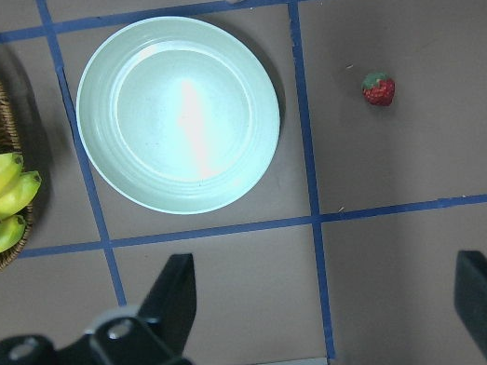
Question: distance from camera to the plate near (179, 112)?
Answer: 44.3 centimetres.

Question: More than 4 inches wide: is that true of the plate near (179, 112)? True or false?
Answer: True.

